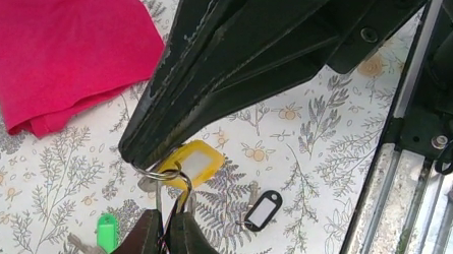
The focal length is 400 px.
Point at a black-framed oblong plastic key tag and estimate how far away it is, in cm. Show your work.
Location: (259, 215)
Edges: (248, 229), (277, 193)
Apparent span = √((277 − 248)² + (229 − 193)²) = 46 px
Real span ≈ 4.9 cm
Distance from the camera = focal length × real span ÷ apparent span = 400 × 4.9 ÷ 46 = 42.6 cm
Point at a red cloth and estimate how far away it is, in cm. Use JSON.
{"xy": [69, 35], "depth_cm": 48.4}
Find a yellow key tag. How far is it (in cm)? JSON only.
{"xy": [201, 162], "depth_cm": 15.0}
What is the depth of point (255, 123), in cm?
43.4
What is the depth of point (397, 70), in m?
0.425
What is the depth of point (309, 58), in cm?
14.5
